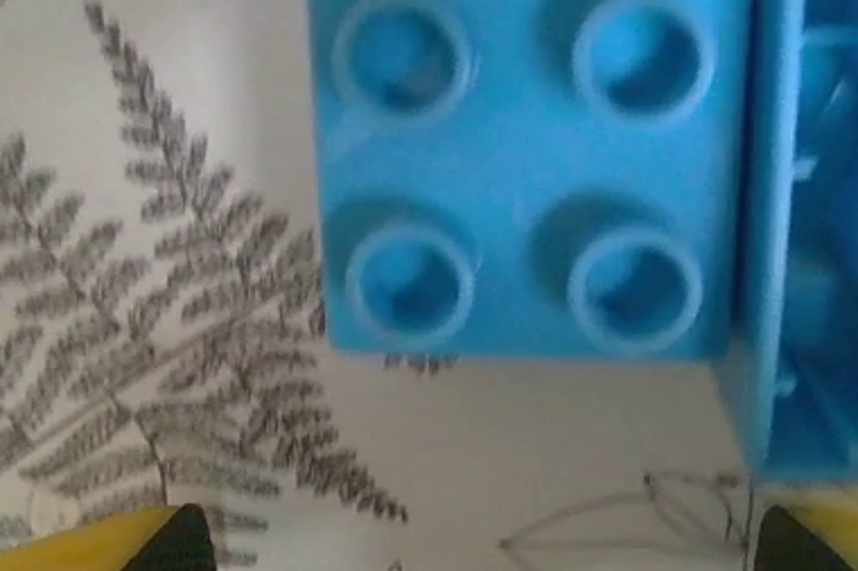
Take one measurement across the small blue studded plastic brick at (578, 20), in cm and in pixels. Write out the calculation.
Real size ≈ 3.0 cm
Opposite edges: (312, 20), (748, 20)
Apparent size = 748 - 312 = 436 px
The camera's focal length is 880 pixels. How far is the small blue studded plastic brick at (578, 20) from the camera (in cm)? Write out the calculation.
Distance from the camera = focal length * real size / apparent size = 880 * 3.0 / 436 = 6.1 cm
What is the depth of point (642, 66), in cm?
6.1
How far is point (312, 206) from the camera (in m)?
0.087
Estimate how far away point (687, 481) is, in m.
0.092
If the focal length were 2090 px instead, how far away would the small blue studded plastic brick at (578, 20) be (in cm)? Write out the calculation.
Distance from the camera = focal length * real size / apparent size = 2090 * 3.0 / 436 = 14.4 cm
